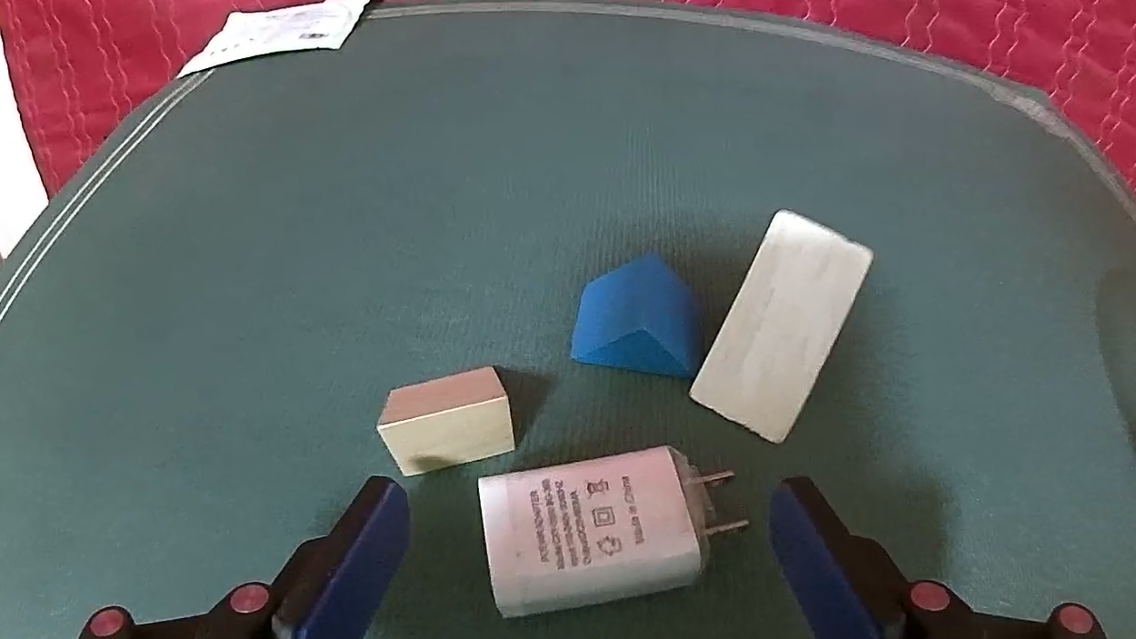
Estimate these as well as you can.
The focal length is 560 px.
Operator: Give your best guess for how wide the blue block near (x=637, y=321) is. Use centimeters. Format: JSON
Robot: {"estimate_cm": 3.6}
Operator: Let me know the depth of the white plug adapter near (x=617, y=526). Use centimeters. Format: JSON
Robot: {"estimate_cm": 10.9}
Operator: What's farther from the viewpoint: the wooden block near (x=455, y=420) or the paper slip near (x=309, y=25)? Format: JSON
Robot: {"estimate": "paper slip"}
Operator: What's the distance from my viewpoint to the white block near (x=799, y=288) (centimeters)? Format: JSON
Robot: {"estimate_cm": 14.3}
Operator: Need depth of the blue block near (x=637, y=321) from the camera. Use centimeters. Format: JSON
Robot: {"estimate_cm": 15.1}
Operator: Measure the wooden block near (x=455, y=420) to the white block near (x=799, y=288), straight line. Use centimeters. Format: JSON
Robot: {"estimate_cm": 9.4}
